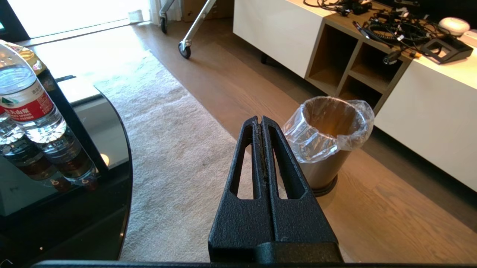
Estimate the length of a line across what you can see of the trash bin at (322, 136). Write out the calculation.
True size: about 20.6 cm
Edge pixels: (292, 115), (348, 154)
Apparent size = sqrt((348 - 292)^2 + (154 - 115)^2) = 68 px
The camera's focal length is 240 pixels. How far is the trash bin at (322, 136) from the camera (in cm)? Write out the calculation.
Depth = focal length * true size / apparent size = 240 * 20.6 / 68 = 72.7 cm
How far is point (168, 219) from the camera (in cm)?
81.2
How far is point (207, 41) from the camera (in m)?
1.649
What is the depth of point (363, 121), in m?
0.732
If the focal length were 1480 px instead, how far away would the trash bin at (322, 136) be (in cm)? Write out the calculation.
Depth = focal length * true size / apparent size = 1480 * 20.6 / 68 = 448.4 cm
